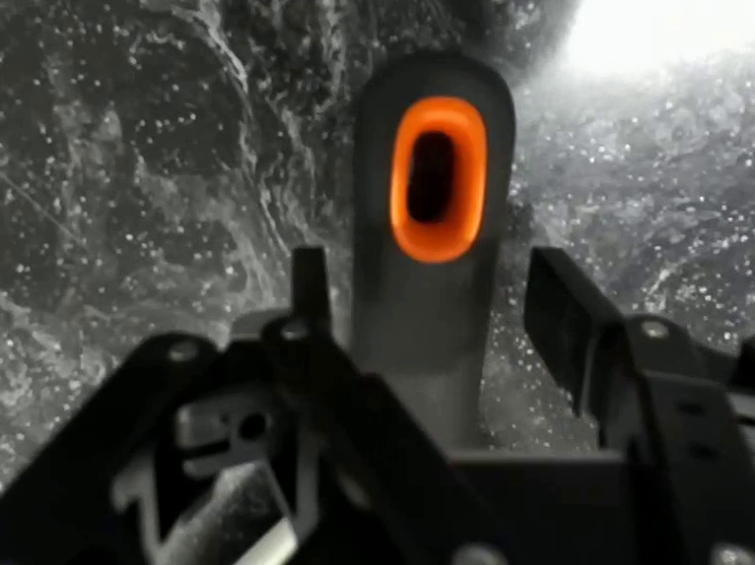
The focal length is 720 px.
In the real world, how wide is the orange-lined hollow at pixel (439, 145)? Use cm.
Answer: 2.2cm
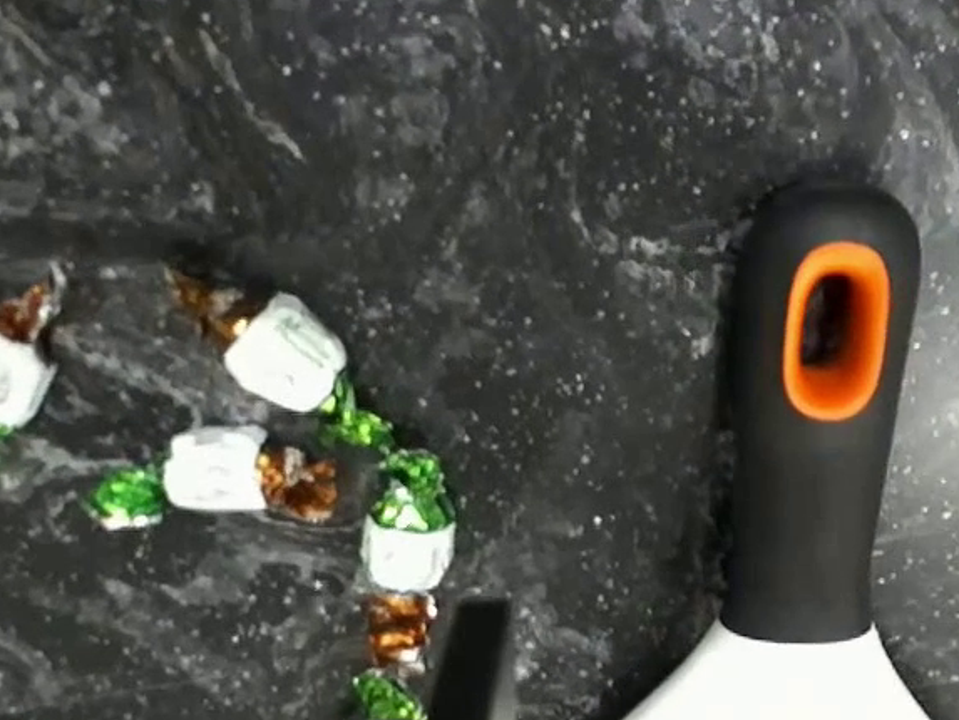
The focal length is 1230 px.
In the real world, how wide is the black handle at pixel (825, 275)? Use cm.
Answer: 3.4cm
